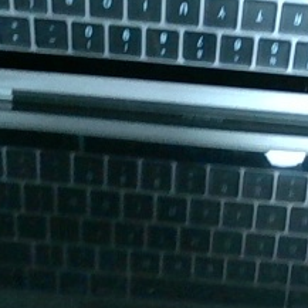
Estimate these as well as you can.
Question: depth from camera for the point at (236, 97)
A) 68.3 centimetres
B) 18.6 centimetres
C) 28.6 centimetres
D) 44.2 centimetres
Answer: C) 28.6 centimetres

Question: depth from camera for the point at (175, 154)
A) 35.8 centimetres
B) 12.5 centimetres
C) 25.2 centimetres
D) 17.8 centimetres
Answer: C) 25.2 centimetres

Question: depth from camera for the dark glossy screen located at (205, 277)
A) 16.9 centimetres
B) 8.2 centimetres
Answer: A) 16.9 centimetres

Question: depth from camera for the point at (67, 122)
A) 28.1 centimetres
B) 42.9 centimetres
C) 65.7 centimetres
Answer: A) 28.1 centimetres

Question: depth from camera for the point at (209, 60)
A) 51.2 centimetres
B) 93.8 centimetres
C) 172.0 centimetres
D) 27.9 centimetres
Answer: D) 27.9 centimetres

